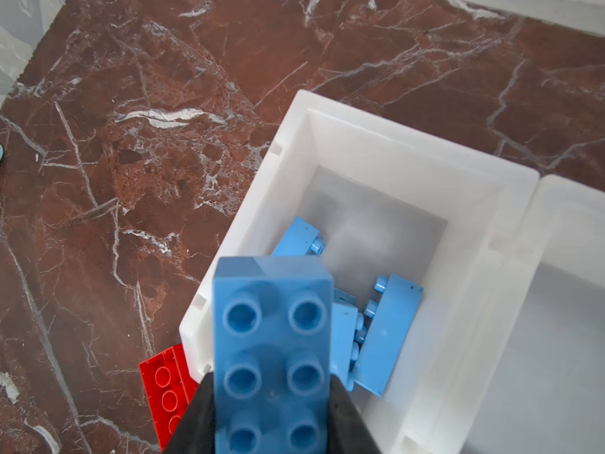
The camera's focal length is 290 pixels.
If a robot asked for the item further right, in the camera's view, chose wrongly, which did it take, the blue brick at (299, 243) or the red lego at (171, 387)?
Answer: The red lego.
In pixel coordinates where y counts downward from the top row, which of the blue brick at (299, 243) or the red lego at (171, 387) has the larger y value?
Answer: The red lego.
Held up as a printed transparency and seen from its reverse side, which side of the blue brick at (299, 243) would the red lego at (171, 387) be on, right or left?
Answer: Right.
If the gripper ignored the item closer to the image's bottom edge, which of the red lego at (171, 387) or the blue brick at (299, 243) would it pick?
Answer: The blue brick.
